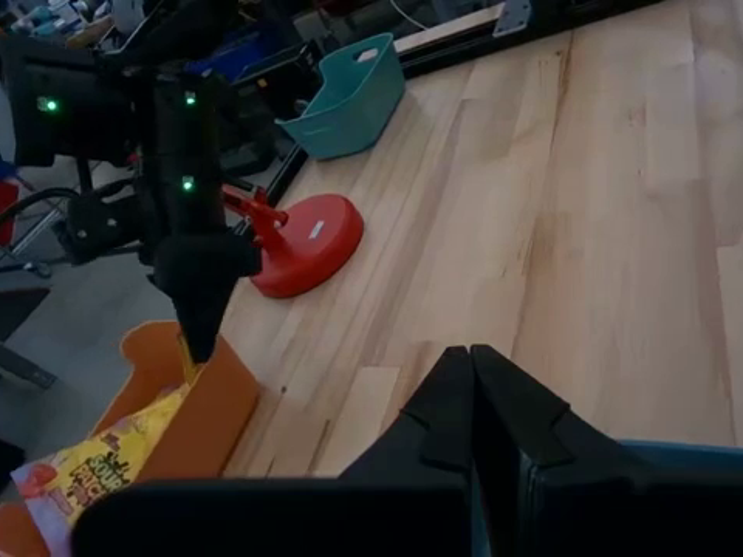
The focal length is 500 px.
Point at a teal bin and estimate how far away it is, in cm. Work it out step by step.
Position in the image: (338, 129)
Opposite edges: (309, 154), (392, 41)
Size in the image = √((392 − 309)² + (154 − 41)²) = 140 px
Real size ≈ 20.6 cm
Depth = focal length × real size / size in the image = 500 × 20.6 / 140 = 73.6 cm
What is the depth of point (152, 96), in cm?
34.3
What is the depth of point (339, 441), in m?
0.39
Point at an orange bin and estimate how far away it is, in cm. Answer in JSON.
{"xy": [200, 438], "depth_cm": 41.2}
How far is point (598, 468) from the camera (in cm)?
5.8
